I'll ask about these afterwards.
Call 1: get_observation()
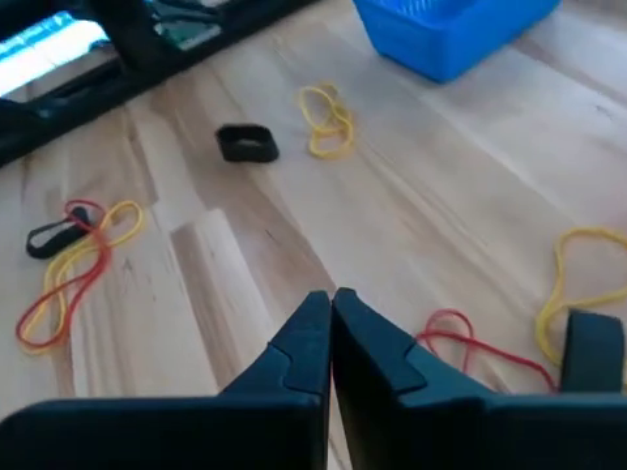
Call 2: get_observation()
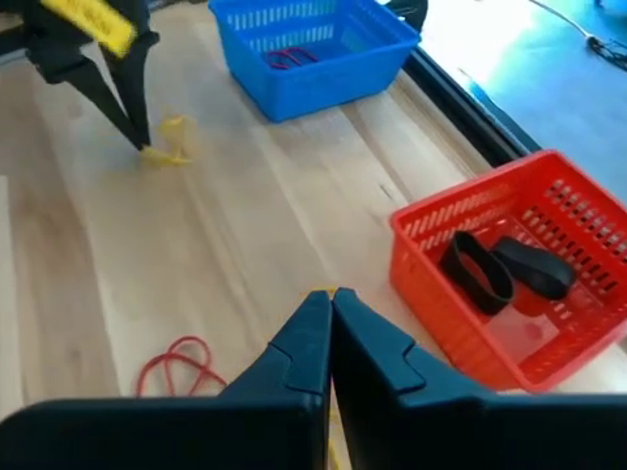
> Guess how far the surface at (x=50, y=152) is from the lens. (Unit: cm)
29.7 centimeters
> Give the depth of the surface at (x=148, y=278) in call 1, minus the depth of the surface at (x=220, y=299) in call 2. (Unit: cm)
4.5 centimeters
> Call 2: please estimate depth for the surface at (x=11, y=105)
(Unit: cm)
31.9 centimeters
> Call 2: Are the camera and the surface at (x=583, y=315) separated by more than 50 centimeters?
No
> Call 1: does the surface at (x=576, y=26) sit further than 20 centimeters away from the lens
Yes
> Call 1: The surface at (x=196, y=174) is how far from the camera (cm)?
35.3 centimeters
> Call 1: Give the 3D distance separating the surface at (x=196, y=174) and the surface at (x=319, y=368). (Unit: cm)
31.3 centimeters
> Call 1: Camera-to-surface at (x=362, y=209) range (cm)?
28.7 centimeters
